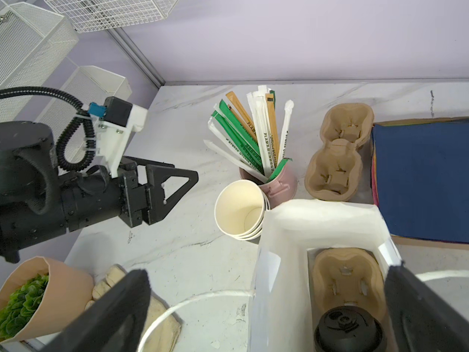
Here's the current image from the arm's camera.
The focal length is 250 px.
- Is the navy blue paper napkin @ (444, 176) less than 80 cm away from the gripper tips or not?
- Yep
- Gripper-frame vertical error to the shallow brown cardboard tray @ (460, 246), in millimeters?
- Down: 225 mm
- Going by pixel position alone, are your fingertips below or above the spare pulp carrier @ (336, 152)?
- Below
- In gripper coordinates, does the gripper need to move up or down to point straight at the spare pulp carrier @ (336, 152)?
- Down
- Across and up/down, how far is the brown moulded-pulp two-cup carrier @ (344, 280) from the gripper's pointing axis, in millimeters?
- Right: 136 mm and down: 308 mm
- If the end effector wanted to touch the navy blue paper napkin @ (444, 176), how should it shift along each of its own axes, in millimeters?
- Right: 303 mm, down: 154 mm and forward: 293 mm
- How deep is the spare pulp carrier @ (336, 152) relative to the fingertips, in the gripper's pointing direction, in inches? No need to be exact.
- 15 in
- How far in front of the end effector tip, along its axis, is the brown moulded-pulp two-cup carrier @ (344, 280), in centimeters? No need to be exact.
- 22 cm
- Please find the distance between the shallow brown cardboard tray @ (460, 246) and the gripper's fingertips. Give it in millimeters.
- 435 mm
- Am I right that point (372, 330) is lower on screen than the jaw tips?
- Yep
